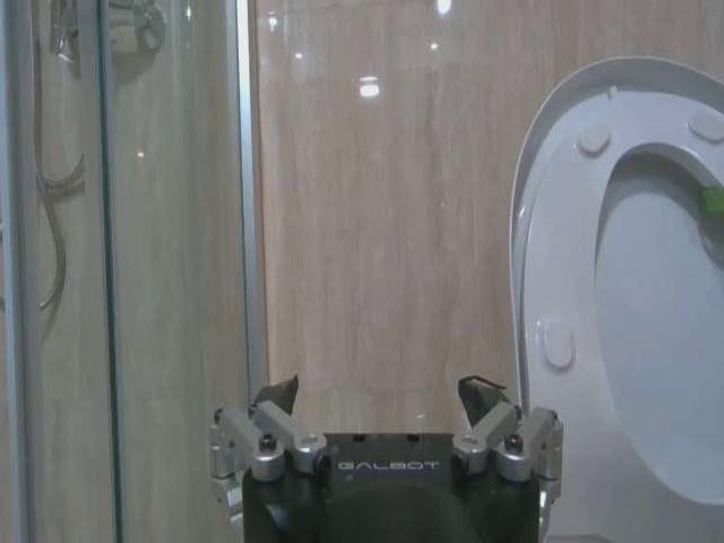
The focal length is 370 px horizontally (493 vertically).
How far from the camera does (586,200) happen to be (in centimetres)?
43.9

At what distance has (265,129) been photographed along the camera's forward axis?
76.3 cm

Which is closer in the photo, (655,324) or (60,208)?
(60,208)

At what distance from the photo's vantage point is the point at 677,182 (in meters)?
0.46

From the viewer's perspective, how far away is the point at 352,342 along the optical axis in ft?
2.33

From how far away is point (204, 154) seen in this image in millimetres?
628

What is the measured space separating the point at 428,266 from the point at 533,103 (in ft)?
1.04

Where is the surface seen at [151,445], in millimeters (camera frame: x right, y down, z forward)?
(-289, 169, 495)

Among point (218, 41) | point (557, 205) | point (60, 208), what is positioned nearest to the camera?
point (60, 208)

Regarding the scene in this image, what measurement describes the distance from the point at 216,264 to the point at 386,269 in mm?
315

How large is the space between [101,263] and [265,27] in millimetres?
553

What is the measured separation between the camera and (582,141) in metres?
0.46

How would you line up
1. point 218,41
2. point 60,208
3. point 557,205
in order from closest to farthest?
point 60,208, point 557,205, point 218,41

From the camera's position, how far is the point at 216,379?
66.6 centimetres

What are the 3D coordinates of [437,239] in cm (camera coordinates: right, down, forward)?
(14.0, -5.6, 71.1)

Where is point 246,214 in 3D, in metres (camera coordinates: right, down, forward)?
(-0.231, -0.093, 0.714)

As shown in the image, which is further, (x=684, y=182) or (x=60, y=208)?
(x=684, y=182)

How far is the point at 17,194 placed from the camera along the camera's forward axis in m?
0.30

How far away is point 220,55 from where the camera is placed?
68.4 centimetres

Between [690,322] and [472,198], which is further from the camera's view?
[472,198]

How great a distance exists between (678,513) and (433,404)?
0.40 metres

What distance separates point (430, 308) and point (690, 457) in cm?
39.7

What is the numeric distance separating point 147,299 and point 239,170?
11.55 inches
